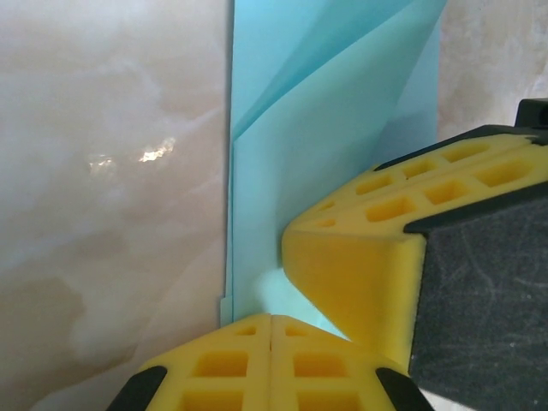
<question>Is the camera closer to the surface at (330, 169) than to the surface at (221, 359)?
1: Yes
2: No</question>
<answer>2</answer>
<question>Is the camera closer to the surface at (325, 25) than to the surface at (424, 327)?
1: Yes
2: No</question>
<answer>2</answer>
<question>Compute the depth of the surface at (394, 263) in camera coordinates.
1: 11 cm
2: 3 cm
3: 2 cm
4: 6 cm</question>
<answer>4</answer>
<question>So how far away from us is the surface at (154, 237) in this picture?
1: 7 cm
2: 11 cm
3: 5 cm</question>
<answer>1</answer>
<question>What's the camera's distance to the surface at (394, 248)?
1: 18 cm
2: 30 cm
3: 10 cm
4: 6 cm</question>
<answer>4</answer>
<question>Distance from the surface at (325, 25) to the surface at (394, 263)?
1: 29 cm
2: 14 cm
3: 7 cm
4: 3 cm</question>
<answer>3</answer>
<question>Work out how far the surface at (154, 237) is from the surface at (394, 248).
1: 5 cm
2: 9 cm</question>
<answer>1</answer>
